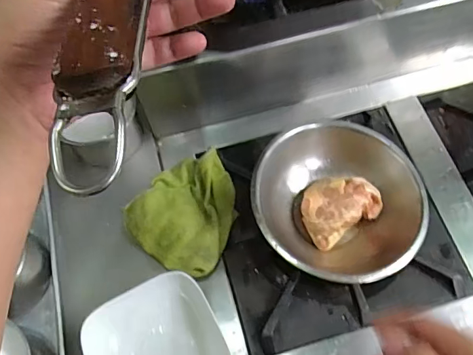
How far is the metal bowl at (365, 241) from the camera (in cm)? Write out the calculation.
Opposite edges: (250, 200), (428, 200)
True size ≈ 22.7 cm
Size in the image = 428 - 250 = 178 px
Focal length ≈ 440 px
Depth = focal length * true size / size in the image = 440 * 22.7 / 178 = 56.1 cm
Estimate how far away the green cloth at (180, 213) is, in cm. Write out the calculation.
Opposite edges: (147, 254), (229, 174)
True size ≈ 15.2 cm
Size in the image = sqrt((229 - 147)^2 + (254 - 174)^2) = 115 px
Depth = focal length * true size / size in the image = 440 * 15.2 / 115 = 58.2 cm
